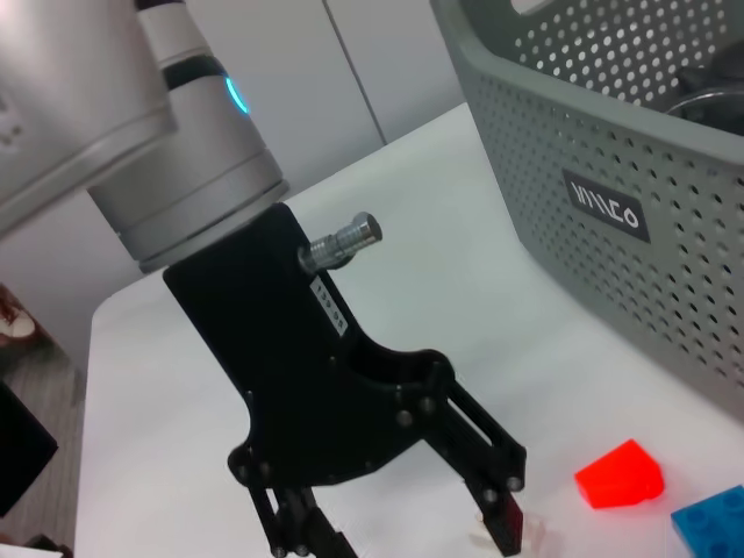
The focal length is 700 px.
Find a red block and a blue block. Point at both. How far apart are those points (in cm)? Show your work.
Red block: at (623, 477), depth ≈ 29.9 cm
Blue block: at (712, 526), depth ≈ 27.3 cm
Gap in the image plane ≈ 2.8 cm
Depth gap = 29.9 - 27.3 = 2.6 cm
Total distance = √(gap in the image plane² + depth gap²) = √(2.8² + 2.6²) = 3.8 cm
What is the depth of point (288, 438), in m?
0.24
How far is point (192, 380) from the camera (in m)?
0.51
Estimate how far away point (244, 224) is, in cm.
21.2
